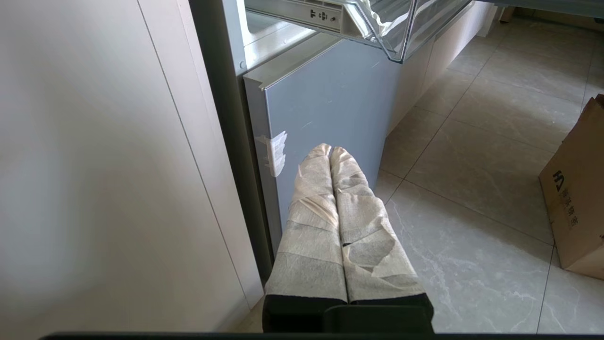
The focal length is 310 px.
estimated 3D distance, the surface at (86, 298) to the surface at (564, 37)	3393 mm
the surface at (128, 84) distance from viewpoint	368 mm
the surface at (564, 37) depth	2469 mm
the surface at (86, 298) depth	446 mm
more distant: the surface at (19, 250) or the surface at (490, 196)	The surface at (490, 196)
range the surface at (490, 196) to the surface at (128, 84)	1401 mm
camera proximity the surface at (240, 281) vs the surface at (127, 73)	The surface at (127, 73)
